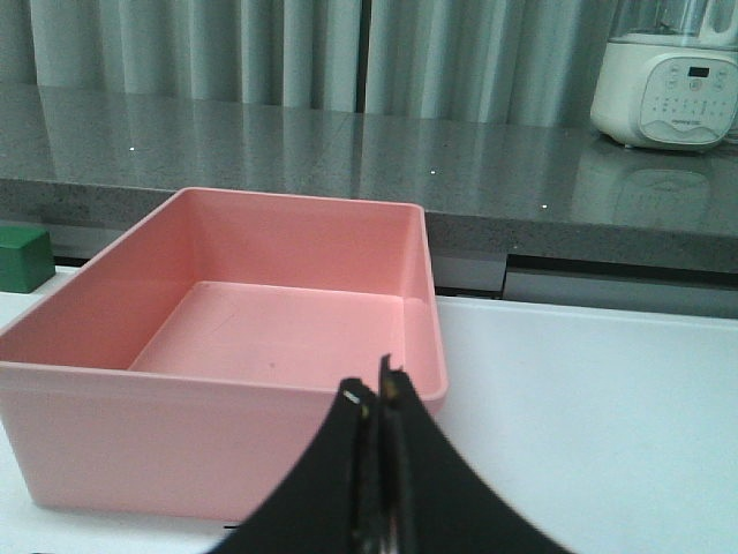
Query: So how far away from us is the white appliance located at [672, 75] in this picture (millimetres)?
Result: 890 mm
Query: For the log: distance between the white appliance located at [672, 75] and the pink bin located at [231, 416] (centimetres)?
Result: 89.0 cm
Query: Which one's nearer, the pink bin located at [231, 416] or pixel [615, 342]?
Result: the pink bin located at [231, 416]
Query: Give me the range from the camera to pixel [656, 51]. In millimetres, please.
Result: 899 mm
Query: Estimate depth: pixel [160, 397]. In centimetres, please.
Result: 28.8 cm
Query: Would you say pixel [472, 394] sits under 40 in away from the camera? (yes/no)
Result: yes
